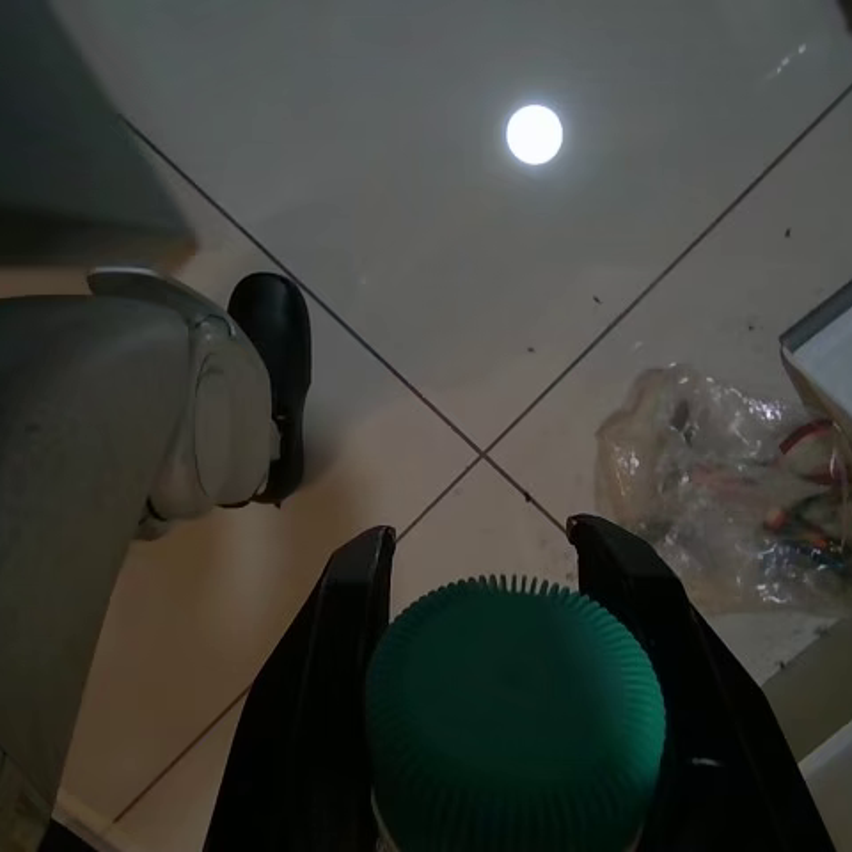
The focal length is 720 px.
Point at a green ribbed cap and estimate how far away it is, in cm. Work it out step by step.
Position in the image: (519, 719)
Endpoints: (368, 714), (664, 714)
Apparent size = 664 - 368 = 296 px
Real size ~ 2.9 cm
Depth = focal length * real size / apparent size = 720 * 2.9 / 296 = 7.1 cm
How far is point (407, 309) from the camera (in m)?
0.606
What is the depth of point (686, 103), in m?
0.562
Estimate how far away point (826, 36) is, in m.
0.547
